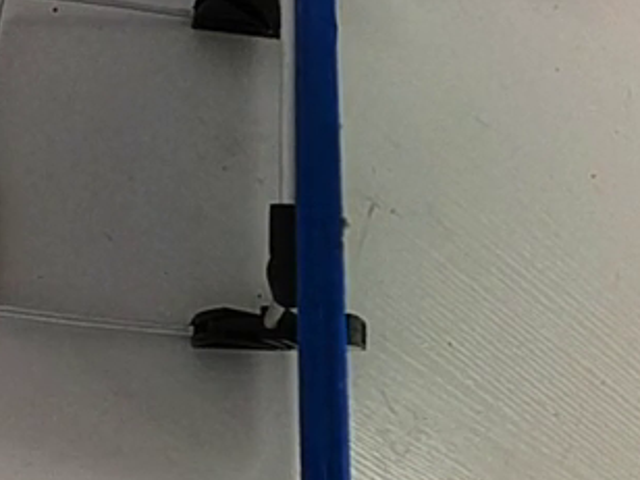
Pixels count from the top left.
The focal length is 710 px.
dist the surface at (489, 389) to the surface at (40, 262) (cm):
22
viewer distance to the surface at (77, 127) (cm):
31
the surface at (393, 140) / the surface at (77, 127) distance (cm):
16
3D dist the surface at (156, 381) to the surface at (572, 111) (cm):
28
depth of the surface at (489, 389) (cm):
33
